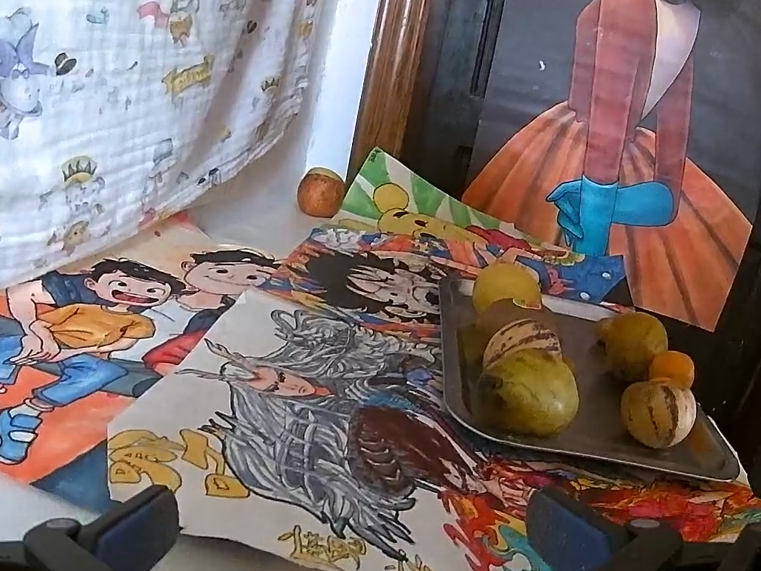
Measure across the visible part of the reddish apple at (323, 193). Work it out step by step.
Physical span ≈ 6.3 cm
Opposite edges: (298, 185), (342, 200)
Span in pixels = √((342 − 298)² + (200 − 185)²) = 46 px
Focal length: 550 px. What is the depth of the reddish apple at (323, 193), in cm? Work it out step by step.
Distance = focal length × physical span ÷ span in pixels = 550 × 6.3 ÷ 46 = 75.3 cm
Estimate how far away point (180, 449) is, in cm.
22.3
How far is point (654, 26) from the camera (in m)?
0.771
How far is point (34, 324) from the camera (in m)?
0.303
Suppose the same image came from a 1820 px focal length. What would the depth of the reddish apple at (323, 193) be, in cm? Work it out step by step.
Distance = focal length × physical span ÷ span in pixels = 1820 × 6.3 ÷ 46 = 249.3 cm
